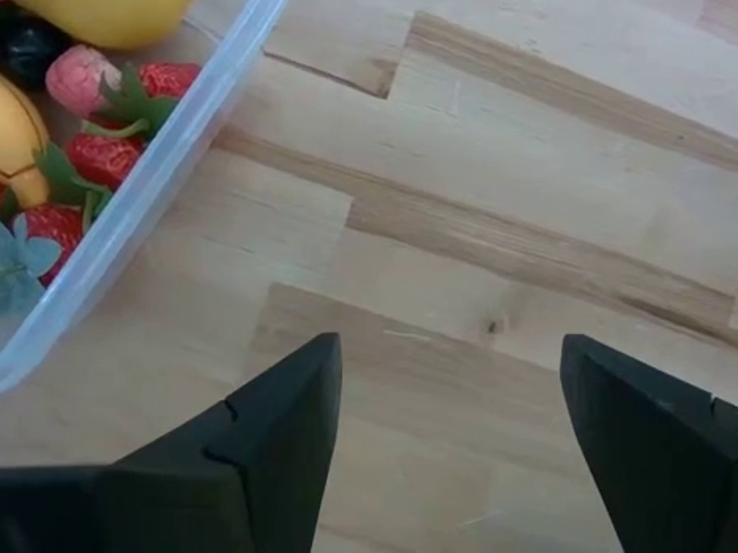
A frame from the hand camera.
How far forward until the jaws are level with the tub seen at (74,207)?
A) 0.9 inches B) 3.1 inches C) 1.7 inches
=> B
Along the gripper frame's vertical axis, how far is the tub seen at (74,207) from where the gripper points, in inches?
=> 0.5 inches up
In which direction and by how much should the end effector translate sideways to align with the tub seen at (74,207)?
A) 5.1 inches left B) 5.1 inches right
=> A
